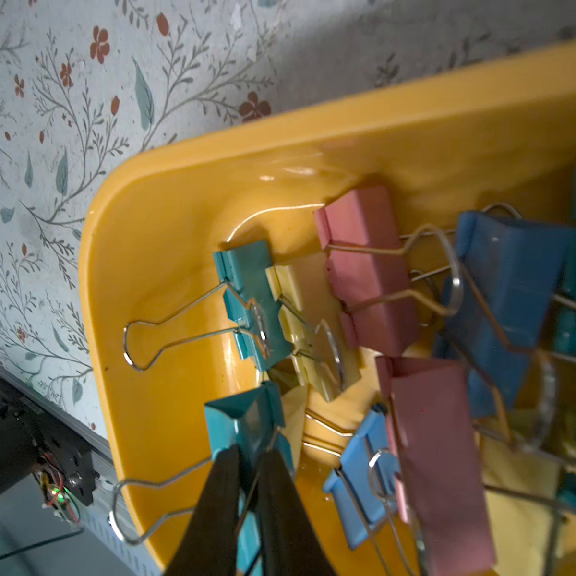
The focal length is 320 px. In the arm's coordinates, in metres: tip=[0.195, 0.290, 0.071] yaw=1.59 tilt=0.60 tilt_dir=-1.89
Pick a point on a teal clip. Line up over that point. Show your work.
Teal clip: at (244, 414)
Where the gripper would land: (310, 395)
Error right in the picture ~ -0.002 m
Error up in the picture ~ 0.019 m (measured parallel to the ground, though from here the point appears below the landing spot)
Picture right, in the arm's axes = (cos(yaw), sin(yaw)) = (cos(1.59), sin(1.59)) = (-0.019, 1.000)
Picture up, in the arm's axes = (-sin(yaw), cos(yaw)) = (-1.000, -0.019)
Move = error right * picture right + error up * picture up = -0.002 * (-0.019, 1.000) + 0.019 * (-1.000, -0.019) = (-0.019, -0.002) m
New position = tip + move = (0.195, 0.290) + (-0.019, -0.002) = (0.176, 0.288) m
Distance to move = sqrt((-0.019)**2 + (-0.002)**2) = 0.019 m
Lined up already (within 0.02 m)? 0.019 < 0.02, so yes
